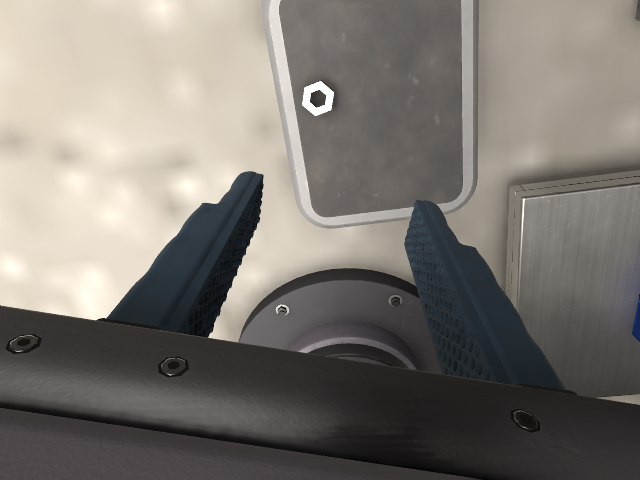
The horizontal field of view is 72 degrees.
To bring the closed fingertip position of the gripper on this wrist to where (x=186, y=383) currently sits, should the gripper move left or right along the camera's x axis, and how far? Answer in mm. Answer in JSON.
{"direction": "left", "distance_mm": 28}

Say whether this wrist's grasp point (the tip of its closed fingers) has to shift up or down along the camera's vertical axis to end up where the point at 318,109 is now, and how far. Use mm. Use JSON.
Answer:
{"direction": "up", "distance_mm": 132}

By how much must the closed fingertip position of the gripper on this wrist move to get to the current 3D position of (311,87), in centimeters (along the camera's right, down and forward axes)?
(-1.7, -15.3, 27.4)

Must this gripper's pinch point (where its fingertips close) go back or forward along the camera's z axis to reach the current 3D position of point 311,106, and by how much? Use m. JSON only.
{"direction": "forward", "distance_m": 0.283}

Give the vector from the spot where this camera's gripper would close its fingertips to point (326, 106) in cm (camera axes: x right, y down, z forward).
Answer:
(0.0, -13.5, 28.2)

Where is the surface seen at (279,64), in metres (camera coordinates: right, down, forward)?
(-0.045, -0.196, 0.489)

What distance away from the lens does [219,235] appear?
0.457 feet

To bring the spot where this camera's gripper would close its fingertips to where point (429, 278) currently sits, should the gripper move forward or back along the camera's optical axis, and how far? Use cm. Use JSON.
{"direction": "back", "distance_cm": 4.8}

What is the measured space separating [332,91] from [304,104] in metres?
0.034

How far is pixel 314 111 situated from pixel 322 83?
31mm

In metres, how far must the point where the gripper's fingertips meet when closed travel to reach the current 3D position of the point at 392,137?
0.338

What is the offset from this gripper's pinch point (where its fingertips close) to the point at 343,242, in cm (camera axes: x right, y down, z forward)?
(3.7, 1.9, 61.9)

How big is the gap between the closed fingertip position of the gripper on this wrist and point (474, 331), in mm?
106

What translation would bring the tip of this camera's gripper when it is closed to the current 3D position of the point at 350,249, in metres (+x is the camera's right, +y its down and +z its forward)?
(0.050, 0.032, 0.625)

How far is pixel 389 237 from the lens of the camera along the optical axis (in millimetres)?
819

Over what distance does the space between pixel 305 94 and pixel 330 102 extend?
0.095 feet

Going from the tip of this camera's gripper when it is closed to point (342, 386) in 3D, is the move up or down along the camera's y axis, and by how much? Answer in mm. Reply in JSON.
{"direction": "down", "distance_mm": 39}

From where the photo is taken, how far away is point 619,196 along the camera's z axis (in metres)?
0.686

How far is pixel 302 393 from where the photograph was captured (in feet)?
0.231

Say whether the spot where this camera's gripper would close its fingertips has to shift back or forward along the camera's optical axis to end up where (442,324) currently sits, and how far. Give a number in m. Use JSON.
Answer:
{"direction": "back", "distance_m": 0.068}
